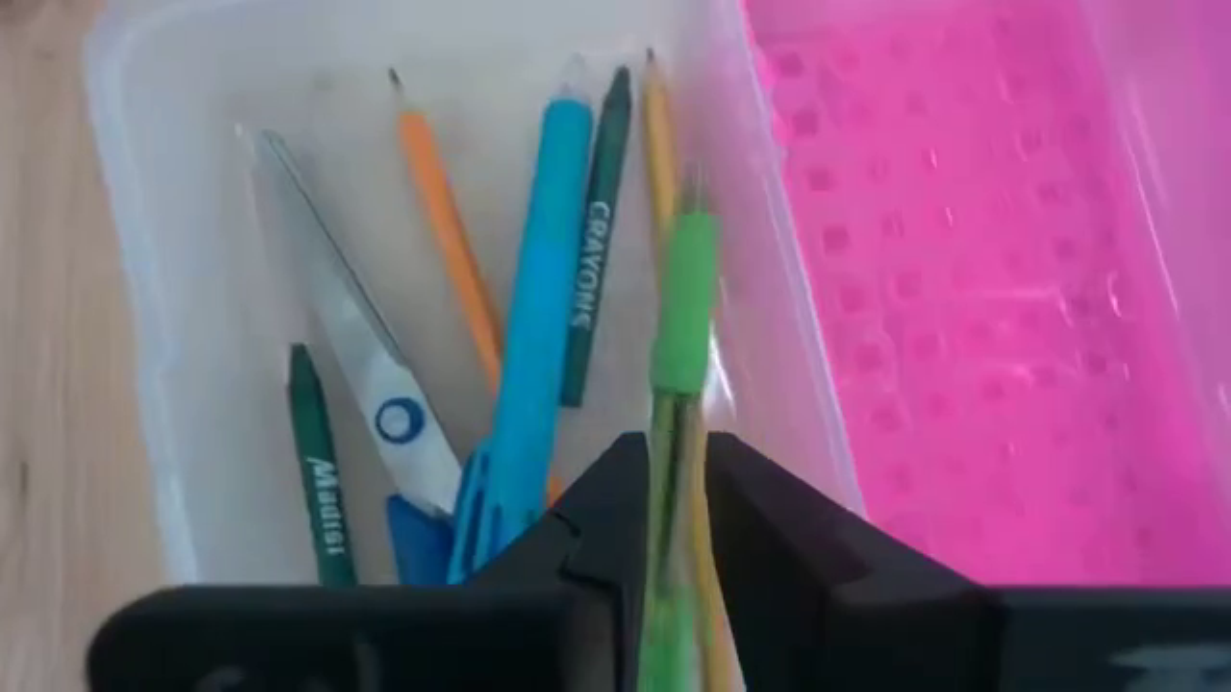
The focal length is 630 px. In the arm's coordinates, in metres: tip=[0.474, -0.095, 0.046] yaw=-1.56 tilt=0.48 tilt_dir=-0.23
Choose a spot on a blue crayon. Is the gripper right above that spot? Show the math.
Blue crayon: pixel (549, 289)
Spot straight below the gripper: (632, 442)
Gap right in the image ≈ -0.022 m
Gap up in the image ≈ 0.036 m
Image right, in the arm's axes = (cos(yaw), sin(yaw)) = (cos(-1.56), sin(-1.56)) = (0.011, -1.000)
Image up, in the arm's axes = (-sin(yaw), cos(yaw)) = (1.000, 0.011)
Move = gap right × image right + gap up × image up = -0.022 × (0.011, -1.000) + 0.036 × (1.000, 0.011) = (0.036, 0.022) m
Goal = tip + move = (0.474, -0.095) + (0.036, 0.022) = (0.510, -0.073) m
Distance to move = √(0.036² + 0.022²) = 0.042 m
Lined up (within 0.02 m)? 0.042 ≥ 0.02, so no
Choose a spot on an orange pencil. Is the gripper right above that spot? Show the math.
Orange pencil: pixel (447, 212)
Spot straight below the gripper: (632, 442)
Gap right in the image ≈ -0.047 m
Gap up in the image ≈ 0.057 m
Image right, in the arm's axes = (cos(yaw), sin(yaw)) = (cos(-1.56), sin(-1.56)) = (0.011, -1.000)
Image up, in the arm's axes = (-sin(yaw), cos(yaw)) = (1.000, 0.011)
Move = gap right × image right + gap up × image up = -0.047 × (0.011, -1.000) + 0.057 × (1.000, 0.011) = (0.056, 0.048) m
Goal = tip + move = (0.474, -0.095) + (0.056, 0.048) = (0.530, -0.047) m
Distance to move = √(0.056² + 0.048²) = 0.074 m
Lined up (within 0.02 m)? 0.074 ≥ 0.02, so no
